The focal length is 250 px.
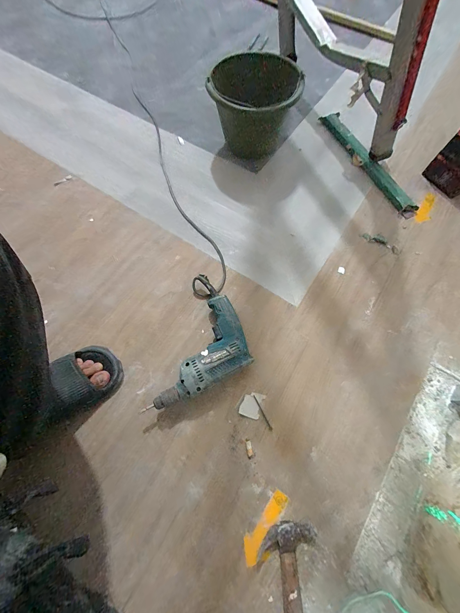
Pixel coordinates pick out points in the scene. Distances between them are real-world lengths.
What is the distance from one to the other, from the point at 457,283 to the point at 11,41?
2.885 meters

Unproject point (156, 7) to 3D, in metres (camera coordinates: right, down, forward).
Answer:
(-0.360, -1.466, 1.225)

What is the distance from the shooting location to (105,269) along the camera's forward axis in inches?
25.94

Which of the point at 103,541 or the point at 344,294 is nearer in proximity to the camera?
the point at 103,541

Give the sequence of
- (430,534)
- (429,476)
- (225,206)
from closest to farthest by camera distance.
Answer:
(430,534), (429,476), (225,206)

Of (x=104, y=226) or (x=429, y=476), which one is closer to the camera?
(x=429, y=476)

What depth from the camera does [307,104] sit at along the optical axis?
2.824ft

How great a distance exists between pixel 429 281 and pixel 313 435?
46.8 cm

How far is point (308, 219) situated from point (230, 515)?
70.3 centimetres

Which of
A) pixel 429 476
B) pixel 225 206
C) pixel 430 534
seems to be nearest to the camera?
pixel 430 534

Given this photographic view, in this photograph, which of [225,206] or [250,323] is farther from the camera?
[225,206]

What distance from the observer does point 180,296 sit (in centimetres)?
61.0

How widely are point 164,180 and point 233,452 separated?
2.396 feet

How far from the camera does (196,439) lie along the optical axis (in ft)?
1.643

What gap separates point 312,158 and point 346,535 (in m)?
0.920

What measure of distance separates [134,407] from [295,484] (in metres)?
0.351

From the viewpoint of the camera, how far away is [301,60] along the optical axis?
3.095 feet

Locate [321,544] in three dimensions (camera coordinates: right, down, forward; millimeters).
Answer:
(159, 417, 437)

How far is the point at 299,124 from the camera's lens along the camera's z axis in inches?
32.61

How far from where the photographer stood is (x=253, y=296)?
2.023 ft

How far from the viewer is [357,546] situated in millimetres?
437

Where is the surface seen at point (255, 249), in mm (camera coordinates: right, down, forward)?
(67, -150, 663)

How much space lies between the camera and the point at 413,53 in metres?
0.521
